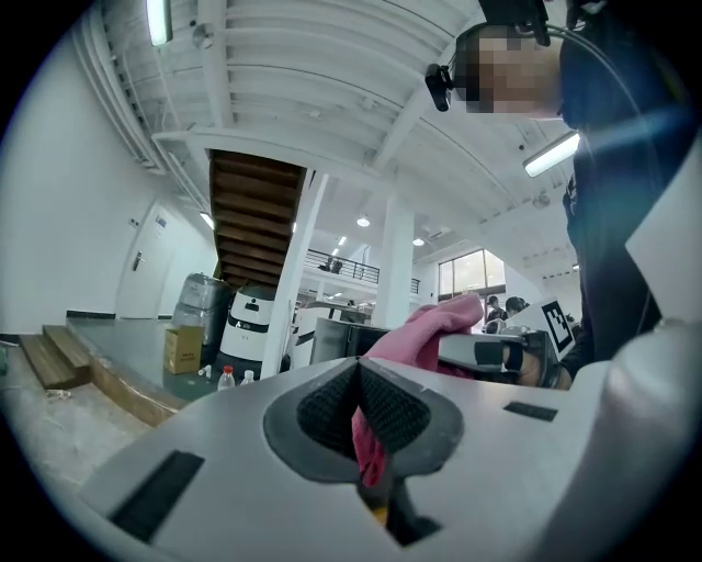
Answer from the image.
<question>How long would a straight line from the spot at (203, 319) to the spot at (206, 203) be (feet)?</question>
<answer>Estimated: 7.1 ft.</answer>
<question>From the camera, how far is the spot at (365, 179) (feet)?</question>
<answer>I'd say 5.5 ft.</answer>
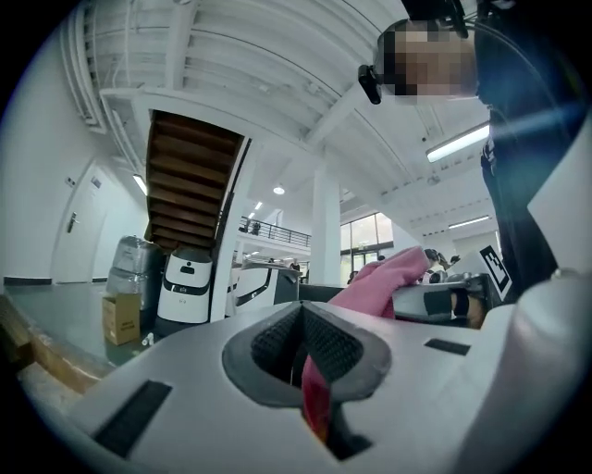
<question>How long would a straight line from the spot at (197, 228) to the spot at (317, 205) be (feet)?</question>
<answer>Estimated: 7.1 ft.</answer>
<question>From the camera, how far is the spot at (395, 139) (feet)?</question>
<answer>I'd say 4.7 ft.</answer>
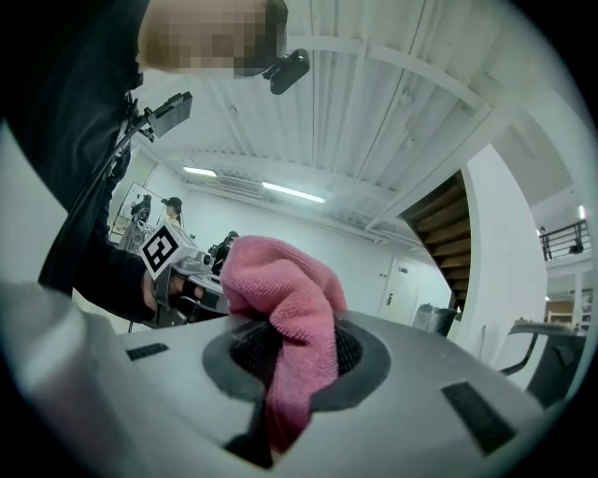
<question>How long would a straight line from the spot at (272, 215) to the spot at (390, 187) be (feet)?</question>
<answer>Estimated: 9.3 ft.</answer>
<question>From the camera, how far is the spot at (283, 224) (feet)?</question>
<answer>I'd say 12.2 ft.</answer>
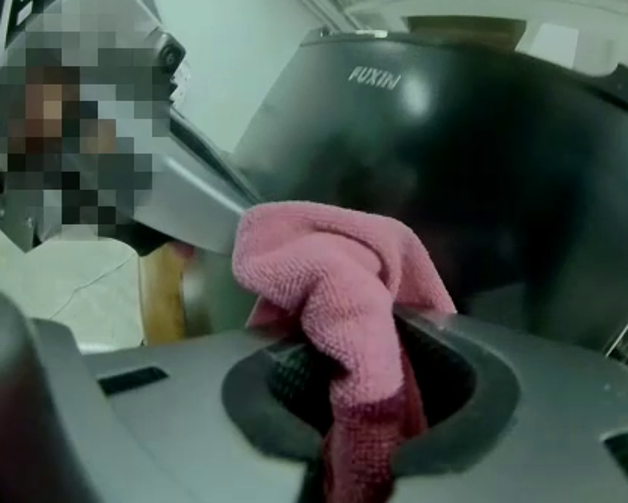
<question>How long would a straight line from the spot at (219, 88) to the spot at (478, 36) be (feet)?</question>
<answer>Estimated: 10.0 ft.</answer>
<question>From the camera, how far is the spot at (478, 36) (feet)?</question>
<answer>I'd say 3.5 ft.</answer>
